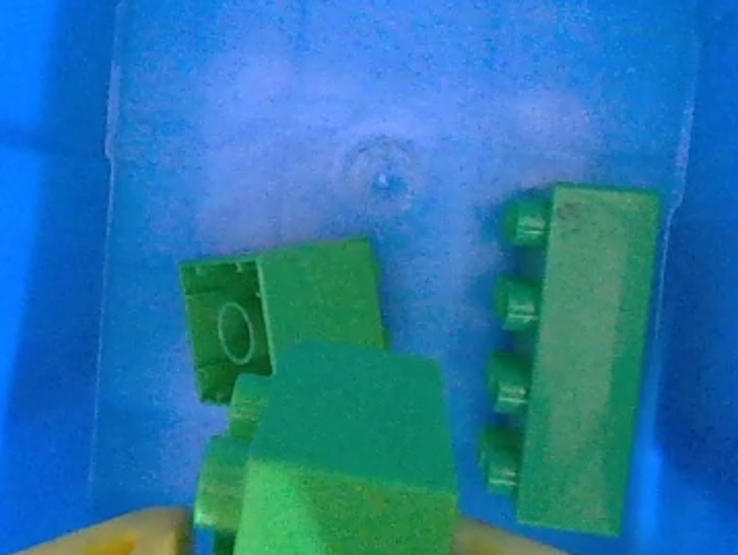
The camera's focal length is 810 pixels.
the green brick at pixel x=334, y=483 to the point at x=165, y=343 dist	4.8 in
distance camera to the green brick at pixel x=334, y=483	2.8 in
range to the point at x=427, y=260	7.1 in
